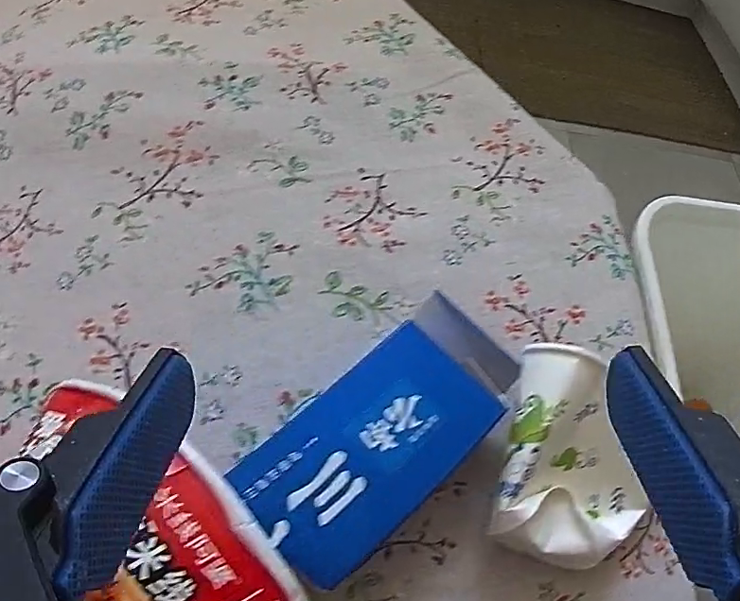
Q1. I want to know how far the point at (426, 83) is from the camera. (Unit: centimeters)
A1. about 37.7 centimeters

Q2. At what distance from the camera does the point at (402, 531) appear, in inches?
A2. about 9.4 inches

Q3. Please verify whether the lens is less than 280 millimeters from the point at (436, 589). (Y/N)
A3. Y

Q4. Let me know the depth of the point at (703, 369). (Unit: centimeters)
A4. about 50.2 centimeters

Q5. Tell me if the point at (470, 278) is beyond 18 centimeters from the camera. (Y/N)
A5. Y

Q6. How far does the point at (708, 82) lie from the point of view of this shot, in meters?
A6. about 0.871 meters

